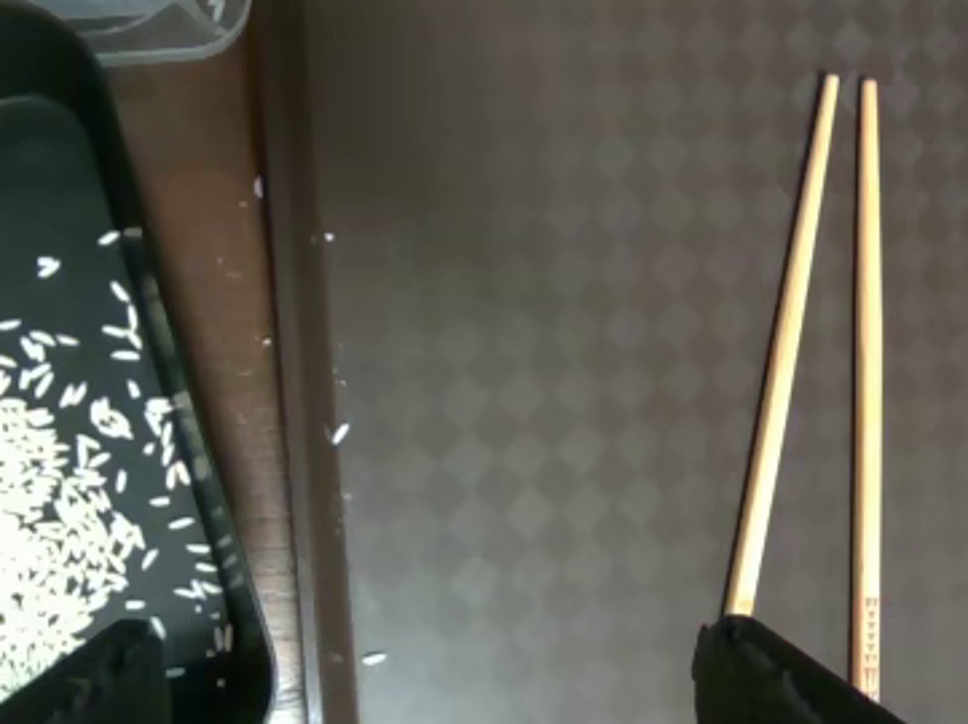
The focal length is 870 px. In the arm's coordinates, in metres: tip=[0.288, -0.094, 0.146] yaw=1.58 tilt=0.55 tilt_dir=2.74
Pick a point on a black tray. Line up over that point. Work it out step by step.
Black tray: at (553, 36)
Going straight down, the gripper lands at: (290, 499)
Error right in the picture ≈ 0.076 m
Error up in the picture ≈ 0.139 m
Picture right, in the arm's axes = (cos(yaw), sin(yaw)) = (cos(1.58), sin(1.58)) = (-0.009, 1.000)
Picture up, in the arm's axes = (-sin(yaw), cos(yaw)) = (-1.000, -0.009)
Move = error right * picture right + error up * picture up = 0.076 * (-0.009, 1.000) + 0.139 * (-1.000, -0.009) = (-0.140, 0.075) m
Goal = tip + move = (0.288, -0.094) + (-0.140, 0.075) = (0.148, -0.019) m
Length of the move = sqrt((-0.140)^2 + 0.075^2) = 0.159 m
Lined up to begin with (within 0.02 m)? 0.159 >= 0.02, so no
